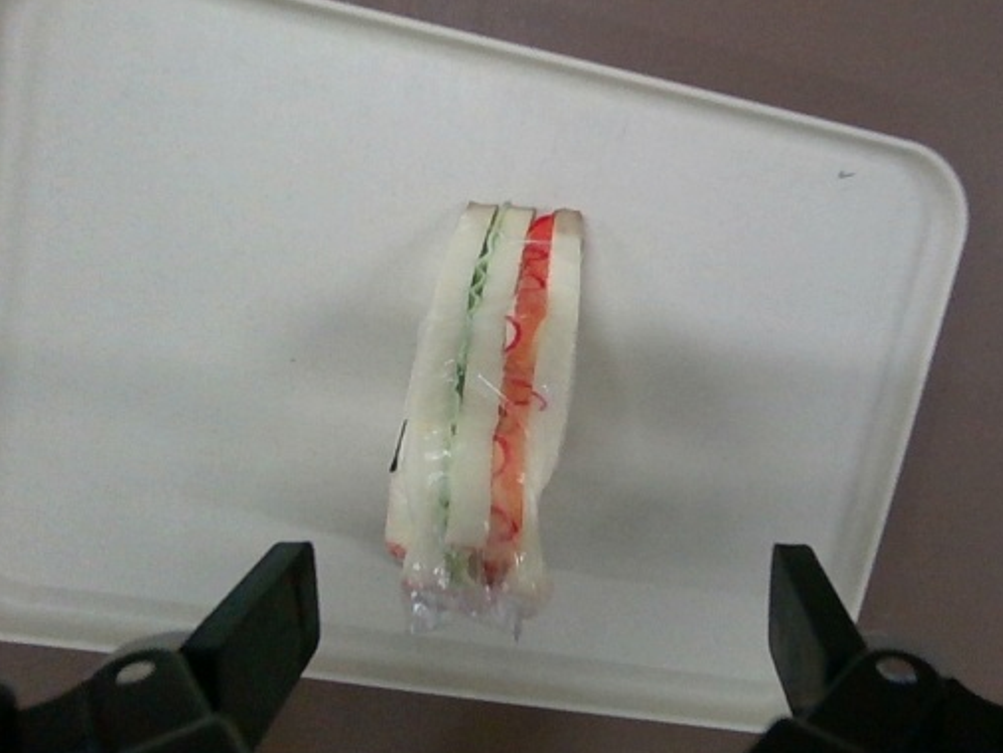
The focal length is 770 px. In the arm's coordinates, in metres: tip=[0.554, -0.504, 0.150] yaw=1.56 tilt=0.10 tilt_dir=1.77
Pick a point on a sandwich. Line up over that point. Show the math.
Sandwich: pixel (487, 420)
Going straight down, the gripper lands at: (542, 444)
Gap right in the image ≈ -0.016 m
Gap up in the image ≈ 0.009 m
Image right, in the arm's axes = (cos(yaw), sin(yaw)) = (cos(1.56), sin(1.56)) = (0.011, 1.000)
Image up, in the arm's axes = (-sin(yaw), cos(yaw)) = (-1.000, 0.011)
Move = gap right * image right + gap up * image up = -0.016 * (0.011, 1.000) + 0.009 * (-1.000, 0.011) = (-0.009, -0.016) m
New position = tip + move = (0.554, -0.504) + (-0.009, -0.016) = (0.545, -0.520) m
Length of the move = sqrt((-0.009)^2 + (-0.016)^2) = 0.018 m
Lined up before the move (within 0.02 m)? 0.018 < 0.02, so yes
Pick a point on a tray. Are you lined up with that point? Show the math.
Tray: pixel (165, 217)
Going straight down, the gripper lands at: (542, 444)
Gap right in the image ≈ -0.135 m
Gap up in the image ≈ 0.069 m
Image right, in the arm's axes = (cos(yaw), sin(yaw)) = (cos(1.56), sin(1.56)) = (0.011, 1.000)
Image up, in the arm's axes = (-sin(yaw), cos(yaw)) = (-1.000, 0.011)
Move = gap right * image right + gap up * image up = -0.135 * (0.011, 1.000) + 0.069 * (-1.000, 0.011) = (-0.070, -0.134) m
New position = tip + move = (0.554, -0.504) + (-0.070, -0.134) = (0.484, -0.638) m
Length of the move = sqrt((-0.070)^2 + (-0.134)^2) = 0.151 m
Lined up (within 0.02 m)? 0.151 >= 0.02, so no
